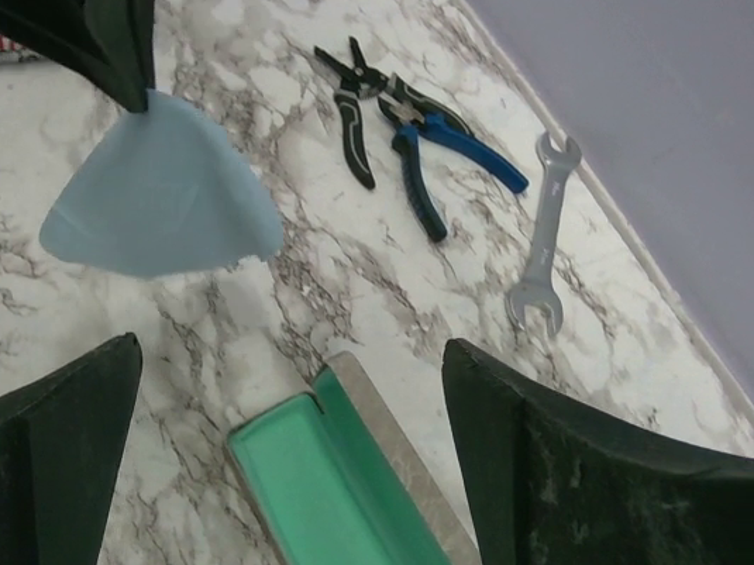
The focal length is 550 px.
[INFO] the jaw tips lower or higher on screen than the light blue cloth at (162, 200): lower
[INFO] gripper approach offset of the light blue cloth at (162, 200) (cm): 13.2
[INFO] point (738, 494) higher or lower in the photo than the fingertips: lower
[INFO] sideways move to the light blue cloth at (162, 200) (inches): left: 2.7
